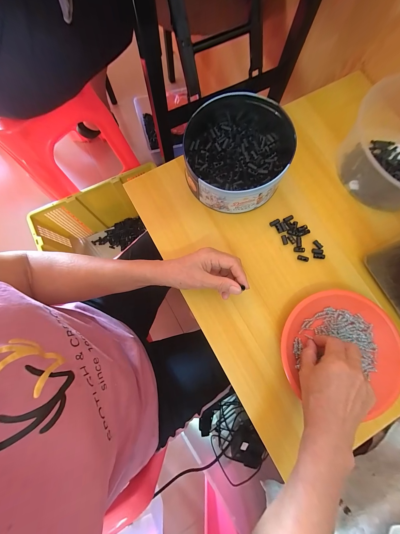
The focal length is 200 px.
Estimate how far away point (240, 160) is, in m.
0.338
